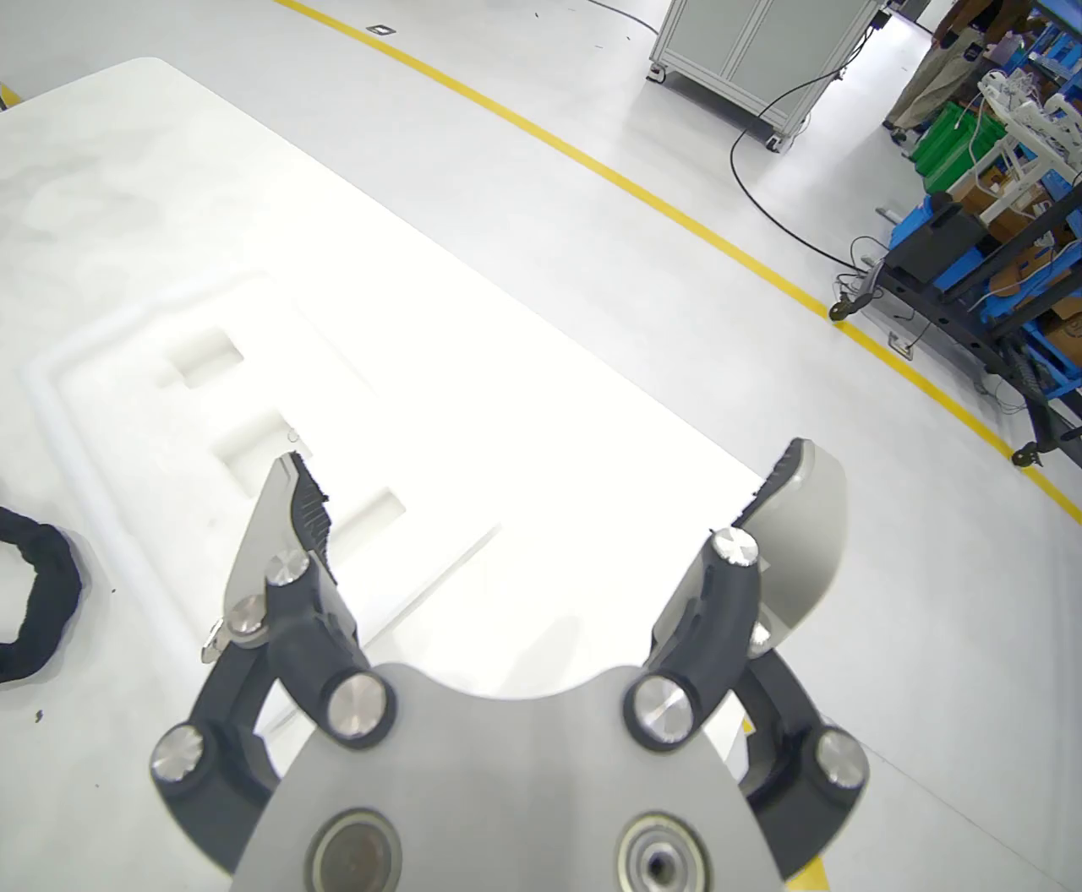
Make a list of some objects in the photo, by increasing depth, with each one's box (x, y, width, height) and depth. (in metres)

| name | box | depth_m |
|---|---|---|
| white foam tray | [24, 270, 472, 408] | 0.269 |
| grey metal cabinet | [649, 0, 233, 150] | 1.984 |

